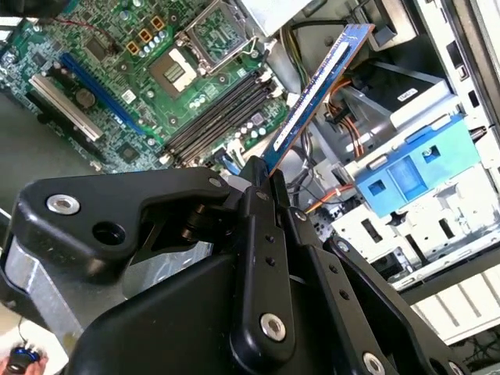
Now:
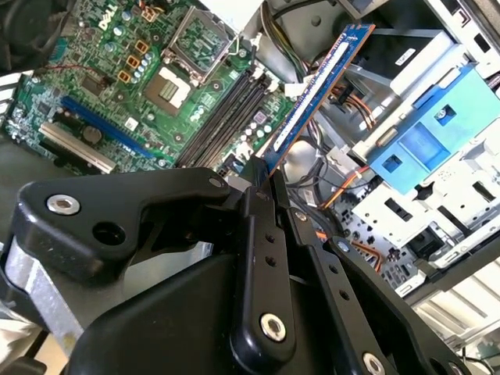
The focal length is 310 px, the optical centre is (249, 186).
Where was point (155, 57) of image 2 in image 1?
[168, 36]
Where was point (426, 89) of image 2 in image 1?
[420, 128]
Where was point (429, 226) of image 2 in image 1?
[393, 251]
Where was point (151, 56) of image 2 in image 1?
[164, 35]
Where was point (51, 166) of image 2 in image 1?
[33, 121]
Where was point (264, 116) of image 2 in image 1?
[261, 118]
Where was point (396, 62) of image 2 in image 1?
[398, 98]
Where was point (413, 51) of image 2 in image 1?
[415, 91]
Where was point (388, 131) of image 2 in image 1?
[379, 158]
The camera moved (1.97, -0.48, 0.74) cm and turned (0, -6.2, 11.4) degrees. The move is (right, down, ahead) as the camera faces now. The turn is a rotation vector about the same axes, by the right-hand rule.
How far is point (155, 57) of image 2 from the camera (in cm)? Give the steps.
Match in image 1: (168, 36)
Lens distortion: small
Without the rotation = (168, 36) rotated by (0, 6.2, -11.4) degrees = (176, 55)
Parallax in x = 176 - 155 = 21 px
Pixels from centre = 176 - 249 = -73 px
Depth = (focal length * move right - pixels from centre * move ahead) / parallax = (310 * 1.97 - (-73) * 0.74) / 21 = (610.7 - (-54.02)) / 21 = 664.72 / 21 = 31.7 cm
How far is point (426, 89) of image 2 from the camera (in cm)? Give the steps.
Match in image 1: (420, 128)
Lens distortion: small
Without the rotation = (420, 128) rotated by (0, 6.2, -11.4) degrees = (450, 86)
Parallax in x = 450 - 426 = 24 px
Pixels from centre = 450 - 249 = 201 px
Depth = (focal length * move right - pixels from centre * move ahead) / parallax = (310 * 1.97 - 201 * 0.74) / 24 = (610.7 - 148.74) / 24 = 461.96 / 24 = 19.2 cm
